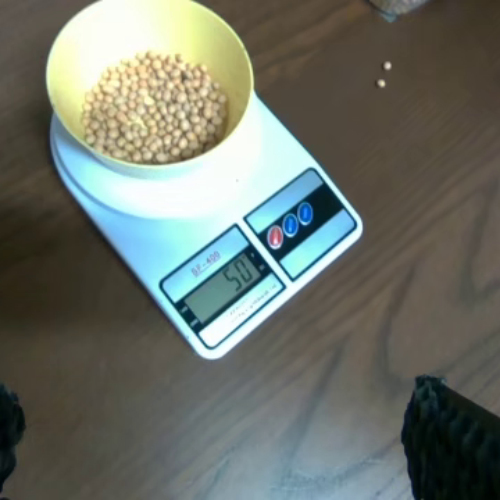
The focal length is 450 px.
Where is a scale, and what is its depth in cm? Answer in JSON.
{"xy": [224, 235], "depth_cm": 30.1}
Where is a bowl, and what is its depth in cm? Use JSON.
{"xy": [120, 28], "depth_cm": 28.3}
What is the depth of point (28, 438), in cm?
27.1
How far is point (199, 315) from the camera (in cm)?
28.8
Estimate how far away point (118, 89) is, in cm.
29.4
